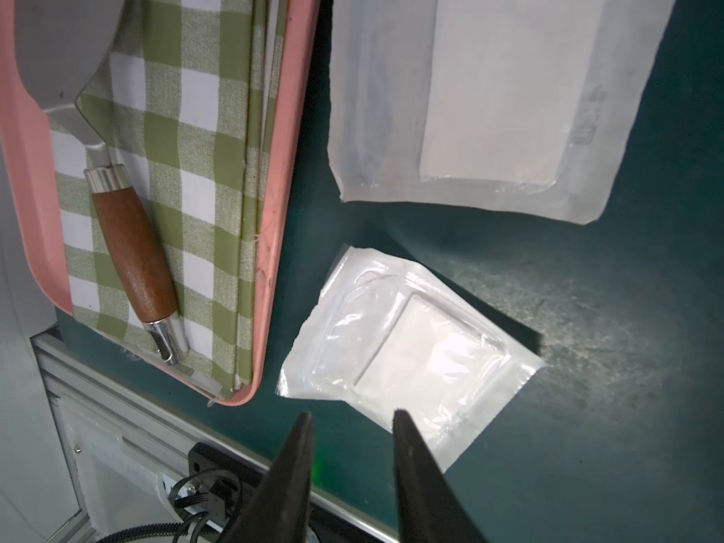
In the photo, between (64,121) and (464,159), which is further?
(64,121)

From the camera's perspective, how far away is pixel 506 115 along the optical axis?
0.372 ft

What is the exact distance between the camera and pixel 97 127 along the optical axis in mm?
168

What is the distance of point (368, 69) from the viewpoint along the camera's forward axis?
113mm

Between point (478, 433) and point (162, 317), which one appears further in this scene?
point (162, 317)

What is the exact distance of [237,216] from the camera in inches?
6.29

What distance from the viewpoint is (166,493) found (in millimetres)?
317

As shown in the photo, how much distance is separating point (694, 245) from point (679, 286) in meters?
0.015

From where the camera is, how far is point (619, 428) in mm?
145

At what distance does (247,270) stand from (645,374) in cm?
19.4

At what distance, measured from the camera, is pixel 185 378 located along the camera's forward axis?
0.217m

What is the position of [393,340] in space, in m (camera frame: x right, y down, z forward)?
(0.016, 0.034, 0.164)

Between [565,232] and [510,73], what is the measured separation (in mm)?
61

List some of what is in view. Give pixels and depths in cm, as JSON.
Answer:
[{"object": "pink tray", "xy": [287, 164], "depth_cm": 14.2}]

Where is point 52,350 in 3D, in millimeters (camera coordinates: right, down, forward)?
(-309, 73, 293)

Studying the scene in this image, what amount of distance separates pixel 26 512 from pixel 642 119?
2.047ft

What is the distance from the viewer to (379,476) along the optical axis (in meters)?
0.205

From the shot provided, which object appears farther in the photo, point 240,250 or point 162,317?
point 162,317
